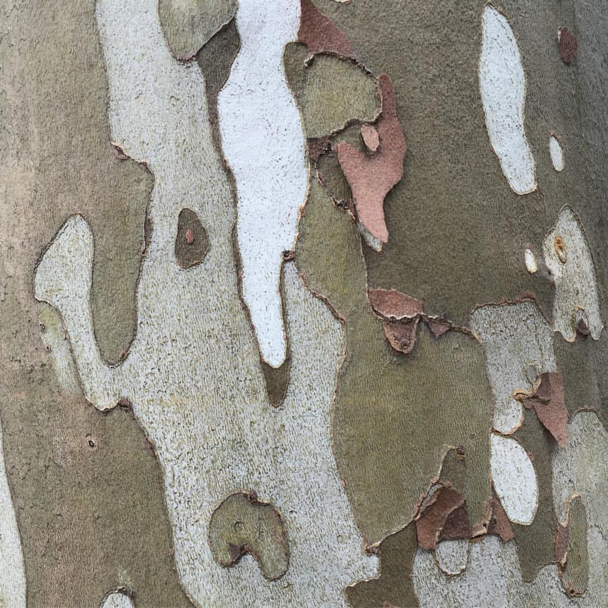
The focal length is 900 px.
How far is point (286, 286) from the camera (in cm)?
62.7
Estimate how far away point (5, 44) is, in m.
0.677
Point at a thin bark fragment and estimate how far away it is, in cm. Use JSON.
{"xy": [376, 165], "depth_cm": 62.8}
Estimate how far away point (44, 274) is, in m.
0.664
